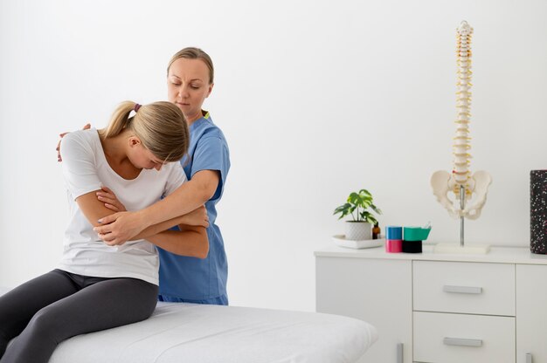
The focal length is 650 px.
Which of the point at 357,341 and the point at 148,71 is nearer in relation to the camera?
the point at 357,341

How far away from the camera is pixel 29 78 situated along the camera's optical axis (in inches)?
139

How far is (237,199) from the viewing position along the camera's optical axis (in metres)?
3.08

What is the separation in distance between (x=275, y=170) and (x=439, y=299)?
3.27 ft

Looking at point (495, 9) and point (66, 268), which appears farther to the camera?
point (495, 9)

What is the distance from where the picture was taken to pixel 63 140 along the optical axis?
171 cm

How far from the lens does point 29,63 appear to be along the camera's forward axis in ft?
11.6

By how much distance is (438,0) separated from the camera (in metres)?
2.73

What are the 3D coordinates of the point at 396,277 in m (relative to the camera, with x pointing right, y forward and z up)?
(0.45, 2.42, -0.35)

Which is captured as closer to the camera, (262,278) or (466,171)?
(466,171)

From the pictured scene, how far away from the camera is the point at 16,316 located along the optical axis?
160 centimetres

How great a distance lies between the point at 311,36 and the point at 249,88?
38cm

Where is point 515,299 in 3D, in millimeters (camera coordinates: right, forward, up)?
(838, 2264, -409)

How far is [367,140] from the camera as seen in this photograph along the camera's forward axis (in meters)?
2.84

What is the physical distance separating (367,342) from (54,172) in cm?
236

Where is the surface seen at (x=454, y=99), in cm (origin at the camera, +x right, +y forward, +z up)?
(75, 271, 34)

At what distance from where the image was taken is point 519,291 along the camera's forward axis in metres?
2.26

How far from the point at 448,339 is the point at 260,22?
5.34 ft

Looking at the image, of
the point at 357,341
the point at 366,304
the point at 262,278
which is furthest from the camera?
the point at 262,278

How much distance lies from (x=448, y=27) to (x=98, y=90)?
176 centimetres

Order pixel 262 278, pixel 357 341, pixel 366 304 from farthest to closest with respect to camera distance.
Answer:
pixel 262 278, pixel 366 304, pixel 357 341

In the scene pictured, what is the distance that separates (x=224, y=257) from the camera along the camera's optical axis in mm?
2078

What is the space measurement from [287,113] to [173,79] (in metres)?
1.05
